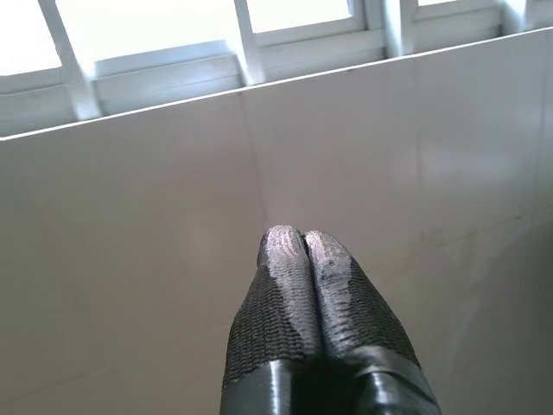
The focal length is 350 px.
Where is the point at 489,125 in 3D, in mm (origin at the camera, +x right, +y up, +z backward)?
(246, 95, -405)

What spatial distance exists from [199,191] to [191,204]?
14 millimetres

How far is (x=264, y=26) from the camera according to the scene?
389 millimetres

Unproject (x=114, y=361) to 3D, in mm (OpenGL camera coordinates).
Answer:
(-165, -155, -351)

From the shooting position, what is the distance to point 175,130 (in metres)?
0.30

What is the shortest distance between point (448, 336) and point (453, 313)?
0.04 meters

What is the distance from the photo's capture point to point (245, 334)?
0.06 metres

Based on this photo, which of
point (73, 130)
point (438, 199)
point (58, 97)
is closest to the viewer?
point (73, 130)

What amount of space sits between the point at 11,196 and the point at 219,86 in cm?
21.6

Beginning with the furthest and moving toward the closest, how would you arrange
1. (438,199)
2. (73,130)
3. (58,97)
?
(438,199) > (58,97) > (73,130)

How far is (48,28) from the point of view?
28.9 centimetres

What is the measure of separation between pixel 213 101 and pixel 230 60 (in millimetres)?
96

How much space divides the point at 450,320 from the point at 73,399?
1.527 ft

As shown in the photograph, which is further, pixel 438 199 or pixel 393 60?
pixel 438 199

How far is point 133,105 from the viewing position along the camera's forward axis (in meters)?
0.35

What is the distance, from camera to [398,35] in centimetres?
40.4

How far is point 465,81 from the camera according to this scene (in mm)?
376

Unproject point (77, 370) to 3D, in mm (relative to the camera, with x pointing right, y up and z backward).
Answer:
(-198, -160, -343)

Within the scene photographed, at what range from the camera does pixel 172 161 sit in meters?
0.31

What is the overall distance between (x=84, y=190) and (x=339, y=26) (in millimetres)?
328

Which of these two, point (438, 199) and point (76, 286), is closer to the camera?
point (76, 286)

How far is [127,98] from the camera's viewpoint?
351 millimetres

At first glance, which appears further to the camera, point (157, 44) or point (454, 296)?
point (454, 296)
